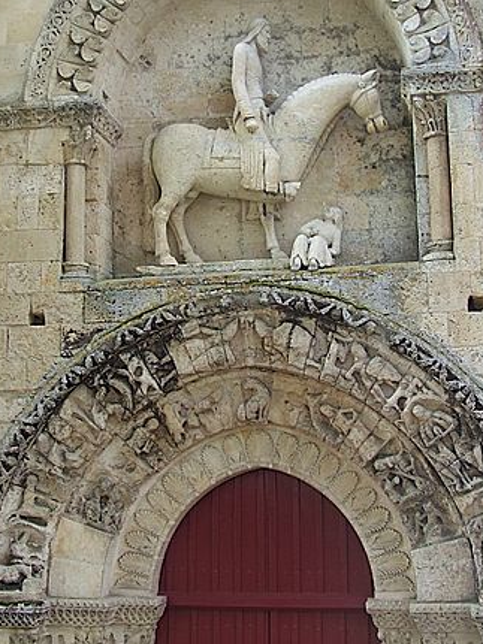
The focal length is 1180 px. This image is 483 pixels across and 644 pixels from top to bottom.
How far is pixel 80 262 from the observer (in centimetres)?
784

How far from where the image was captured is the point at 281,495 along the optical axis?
783 cm

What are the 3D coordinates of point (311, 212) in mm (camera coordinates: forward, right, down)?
(8095, 483, -751)

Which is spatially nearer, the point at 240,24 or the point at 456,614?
the point at 456,614

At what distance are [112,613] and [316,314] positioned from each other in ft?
7.58

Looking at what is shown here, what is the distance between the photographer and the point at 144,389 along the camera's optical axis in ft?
24.6

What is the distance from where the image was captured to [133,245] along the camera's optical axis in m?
8.33

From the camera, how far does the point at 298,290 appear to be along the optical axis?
7429mm

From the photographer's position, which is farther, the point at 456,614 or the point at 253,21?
the point at 253,21

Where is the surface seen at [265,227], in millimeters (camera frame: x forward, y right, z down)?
(8063, 164, -645)

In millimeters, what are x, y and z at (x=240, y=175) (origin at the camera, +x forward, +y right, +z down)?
(7993, -10, -997)

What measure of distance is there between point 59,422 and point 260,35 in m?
3.02

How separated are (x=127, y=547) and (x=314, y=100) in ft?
10.6

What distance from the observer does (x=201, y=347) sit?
752 centimetres

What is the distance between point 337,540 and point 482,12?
141 inches

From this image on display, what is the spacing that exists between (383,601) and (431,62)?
346 centimetres

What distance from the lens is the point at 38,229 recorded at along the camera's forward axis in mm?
7895

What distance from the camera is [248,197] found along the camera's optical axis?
26.5 feet

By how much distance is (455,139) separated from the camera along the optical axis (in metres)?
7.52

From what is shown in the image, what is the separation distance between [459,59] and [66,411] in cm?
340
